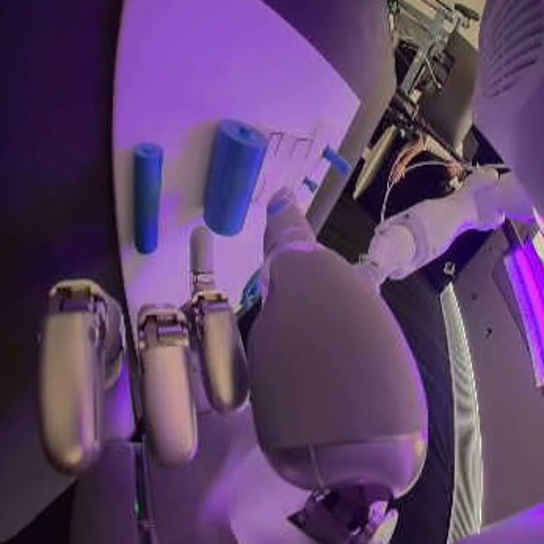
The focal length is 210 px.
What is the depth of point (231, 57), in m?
0.093
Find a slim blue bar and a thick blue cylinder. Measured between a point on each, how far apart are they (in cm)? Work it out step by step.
Slim blue bar: at (148, 193), depth ≈ 9.0 cm
Thick blue cylinder: at (234, 174), depth ≈ 12.2 cm
Gap in the image plane ≈ 4.3 cm
Depth gap = 12.2 - 9.0 = 3.2 cm
Distance = √(gap in the image plane² + depth gap²) = √(4.3² + 3.2²) = 5.4 cm
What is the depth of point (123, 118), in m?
0.073
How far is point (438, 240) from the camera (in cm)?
35.1
